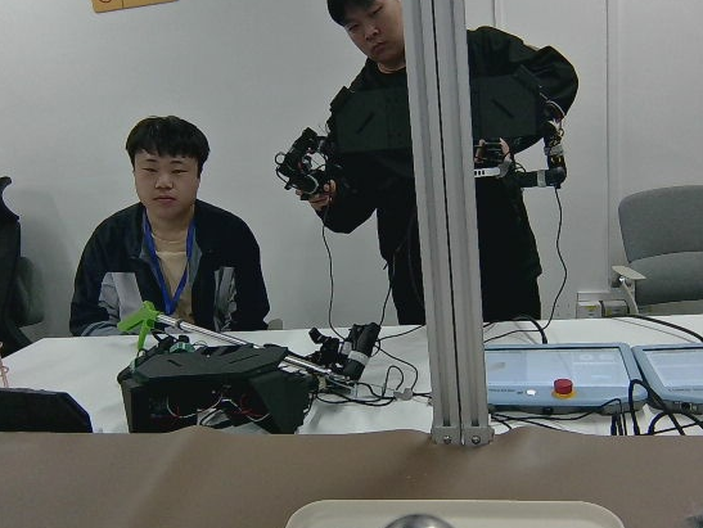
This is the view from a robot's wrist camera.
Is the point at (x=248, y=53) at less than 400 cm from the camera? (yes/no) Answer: yes
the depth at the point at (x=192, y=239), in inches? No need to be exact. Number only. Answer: 63
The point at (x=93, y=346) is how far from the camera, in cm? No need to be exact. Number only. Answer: 154
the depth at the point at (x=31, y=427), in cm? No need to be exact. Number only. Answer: 89
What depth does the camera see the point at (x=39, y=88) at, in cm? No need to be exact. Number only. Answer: 283
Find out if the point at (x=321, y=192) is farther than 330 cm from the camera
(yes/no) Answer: no
